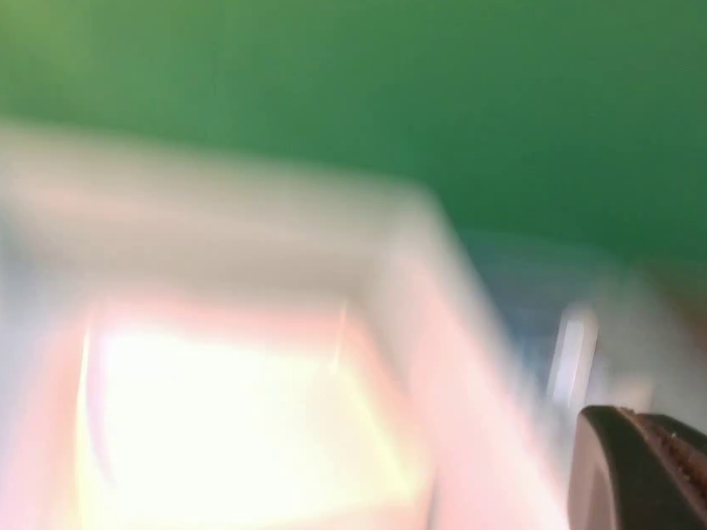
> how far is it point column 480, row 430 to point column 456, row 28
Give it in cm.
Best guess: 32.1 cm.
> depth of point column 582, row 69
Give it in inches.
Roughly 25.8 in from the viewpoint.
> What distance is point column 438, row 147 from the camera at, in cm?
It's about 67.6 cm away.
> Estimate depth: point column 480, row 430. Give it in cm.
51.7 cm, roughly.
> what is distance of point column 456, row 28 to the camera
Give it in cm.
Roughly 61.9 cm.
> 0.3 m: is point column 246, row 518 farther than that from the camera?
yep
